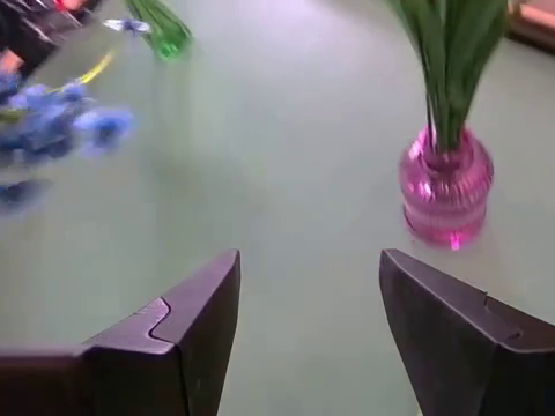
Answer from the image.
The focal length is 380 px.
Input: Does reaching the pink vase near (446, 190) mean moving the hand left or right?
Output: right
Input: What's the remaining forward stroke to the pink vase near (446, 190)? Give it in cm.
Output: 13.0
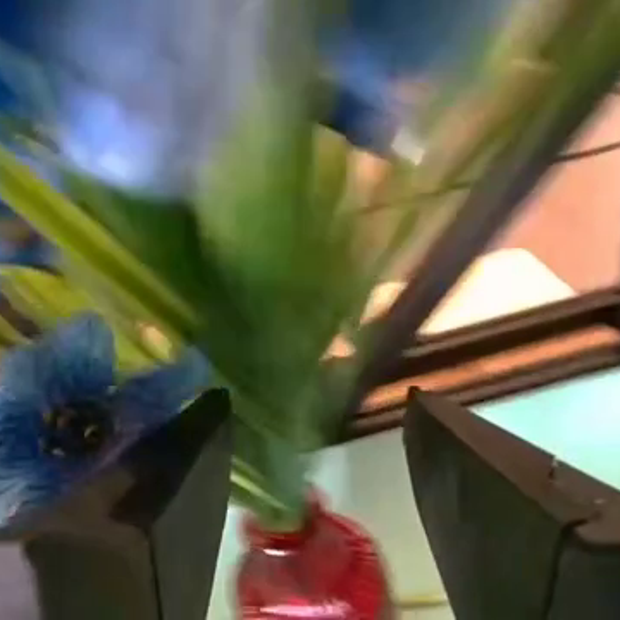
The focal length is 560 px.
Input: What's the remaining forward stroke to the small red vase? Give it in cm.
Output: 4.4
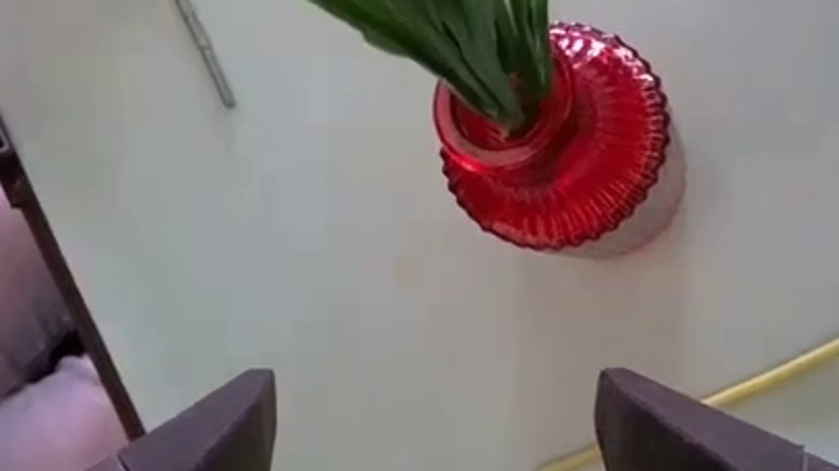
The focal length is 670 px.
Input: What's the remaining forward stroke to the red vase? Give it in cm.
Output: 4.0
